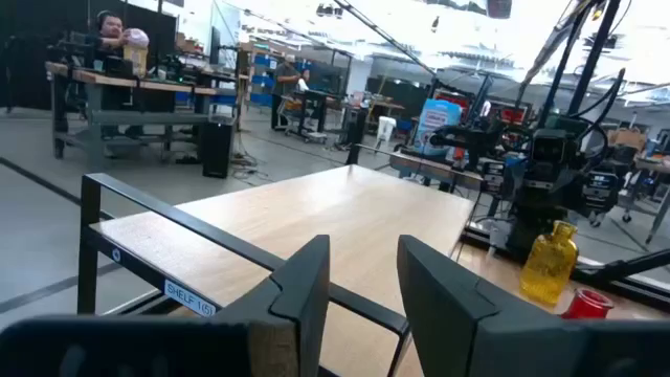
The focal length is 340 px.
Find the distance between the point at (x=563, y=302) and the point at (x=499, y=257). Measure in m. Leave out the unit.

0.15

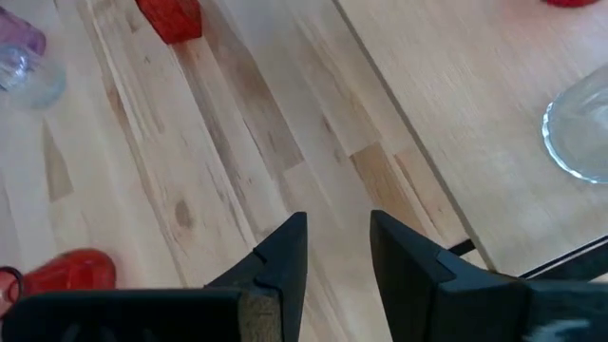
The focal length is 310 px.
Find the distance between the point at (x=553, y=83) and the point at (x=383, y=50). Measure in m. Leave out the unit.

0.11

